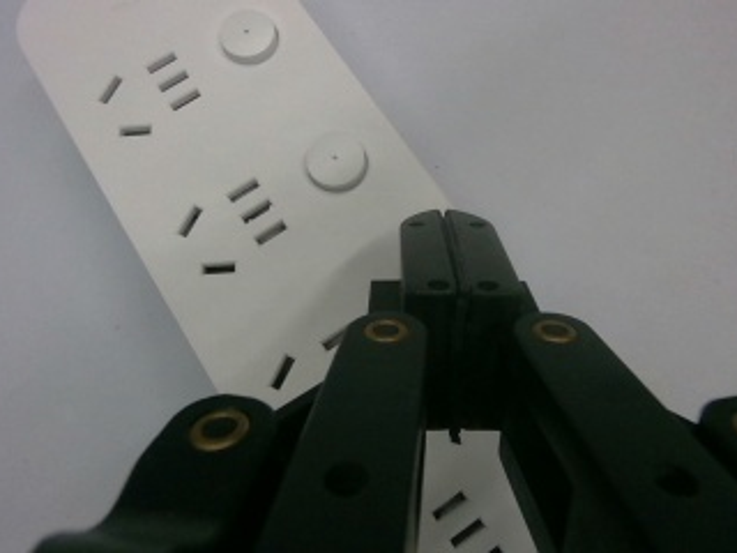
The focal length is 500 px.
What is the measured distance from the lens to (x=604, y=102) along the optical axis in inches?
6.03

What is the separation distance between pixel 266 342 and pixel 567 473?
0.075 meters

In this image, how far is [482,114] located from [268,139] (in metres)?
0.070

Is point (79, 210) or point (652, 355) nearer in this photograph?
point (652, 355)

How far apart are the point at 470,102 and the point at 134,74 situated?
9.6cm

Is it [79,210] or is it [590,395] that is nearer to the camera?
[590,395]

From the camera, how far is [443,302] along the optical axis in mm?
80

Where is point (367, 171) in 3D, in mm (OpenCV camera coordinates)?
(0, -26, 123)

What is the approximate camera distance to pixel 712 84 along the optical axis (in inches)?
5.96

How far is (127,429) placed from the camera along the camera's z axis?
0.143 m

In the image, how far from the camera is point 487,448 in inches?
3.96

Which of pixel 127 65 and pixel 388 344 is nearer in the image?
pixel 388 344

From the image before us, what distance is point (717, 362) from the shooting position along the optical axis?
0.132 m

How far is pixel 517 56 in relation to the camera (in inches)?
6.29

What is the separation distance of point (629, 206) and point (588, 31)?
0.062 metres

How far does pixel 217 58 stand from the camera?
13.3 centimetres

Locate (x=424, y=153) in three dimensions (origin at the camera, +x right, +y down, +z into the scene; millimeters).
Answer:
(18, -38, 155)
